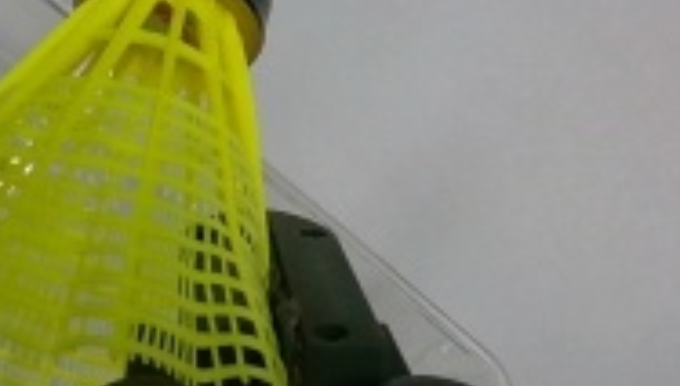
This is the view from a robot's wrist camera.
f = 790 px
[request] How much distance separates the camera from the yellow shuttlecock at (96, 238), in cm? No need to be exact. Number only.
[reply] 9
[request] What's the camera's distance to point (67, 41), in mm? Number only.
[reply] 99
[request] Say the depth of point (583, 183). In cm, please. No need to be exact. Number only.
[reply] 26
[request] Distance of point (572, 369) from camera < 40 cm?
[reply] Yep
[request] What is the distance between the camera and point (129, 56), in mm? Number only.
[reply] 102
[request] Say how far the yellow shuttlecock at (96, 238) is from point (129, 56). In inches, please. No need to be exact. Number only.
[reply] 1
